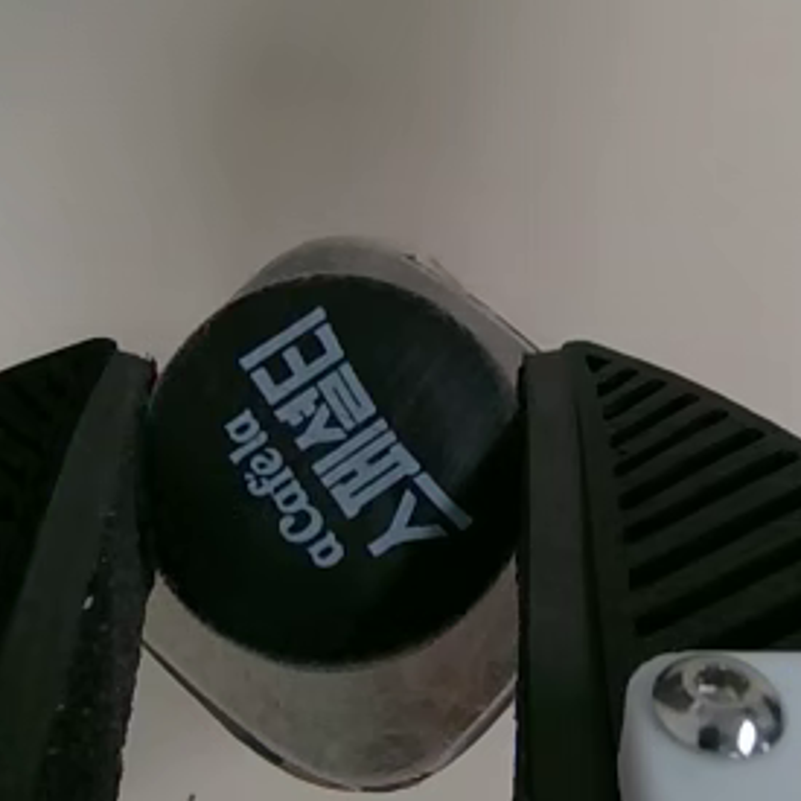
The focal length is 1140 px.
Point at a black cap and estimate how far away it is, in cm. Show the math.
Location: (333, 441)
Opposite edges: (334, 278), (334, 665)
Size in the image = 665 - 278 = 387 px
Physical size: about 3.9 cm
Distance from the camera = focal length * physical size / size in the image = 1140 * 3.9 / 387 = 11.5 cm
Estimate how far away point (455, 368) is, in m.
0.12
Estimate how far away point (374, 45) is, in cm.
31.3
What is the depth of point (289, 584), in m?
0.11
